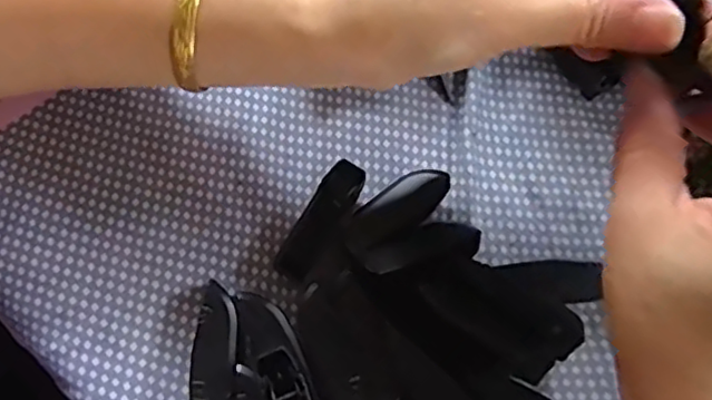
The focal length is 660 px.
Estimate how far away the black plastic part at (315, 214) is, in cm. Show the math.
Opposite edges: (355, 165), (286, 278)
Actual size ≈ 5.8 cm
Apparent size = √((355 - 286)² + (278 - 165)²) = 132 px
Distance = focal length × actual size / apparent size = 660 × 5.8 / 132 = 29.0 cm
